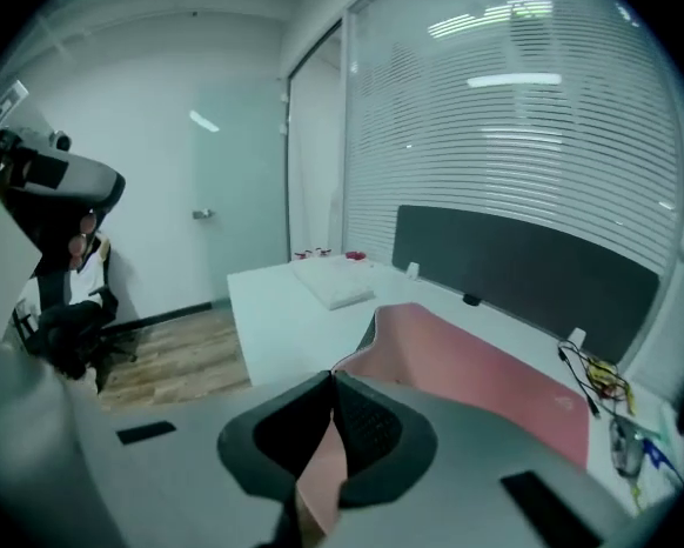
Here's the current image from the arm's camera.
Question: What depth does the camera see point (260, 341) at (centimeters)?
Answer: 29.3

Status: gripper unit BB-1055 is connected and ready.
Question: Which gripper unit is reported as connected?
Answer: The connected gripper unit is BB-1055.

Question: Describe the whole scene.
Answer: A gripper is pinching a pink sheet at a white table in an office-like room. A dark divider stands along the table in front of a glass wall with blinds, and cables lie at the right. On the left there is a frosted door, a wooden floor and a person sitting on a chair.

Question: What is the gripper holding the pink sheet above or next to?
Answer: The pink sheet is held by the gripper over the white table.

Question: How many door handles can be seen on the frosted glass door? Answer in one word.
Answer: One

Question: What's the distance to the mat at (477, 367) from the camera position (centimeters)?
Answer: 23.6

